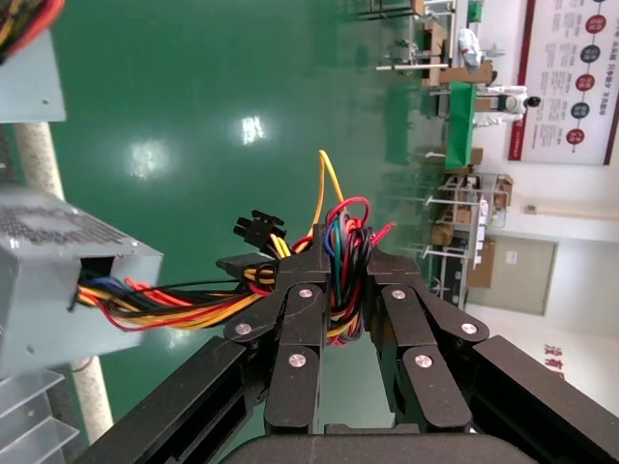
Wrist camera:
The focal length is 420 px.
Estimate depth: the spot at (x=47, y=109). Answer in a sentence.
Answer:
Seen from the camera, the spot at (x=47, y=109) lies at a depth of 32.0 cm.
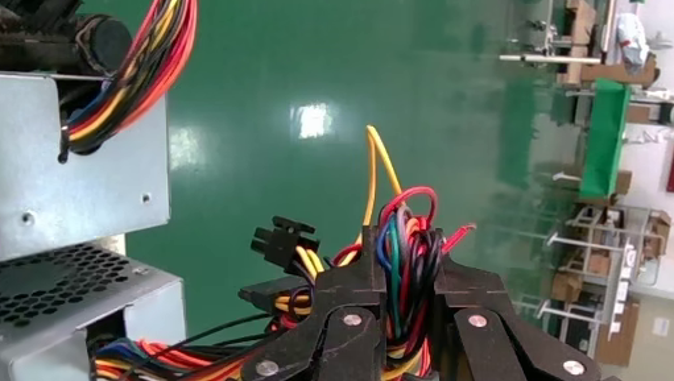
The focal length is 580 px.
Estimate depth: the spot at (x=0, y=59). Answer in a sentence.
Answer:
Seen from the camera, the spot at (x=0, y=59) lies at a depth of 29.0 cm.
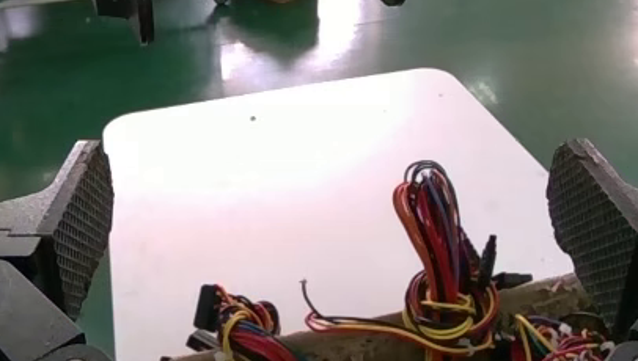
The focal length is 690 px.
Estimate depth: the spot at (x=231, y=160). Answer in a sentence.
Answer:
Seen from the camera, the spot at (x=231, y=160) lies at a depth of 94.3 cm.
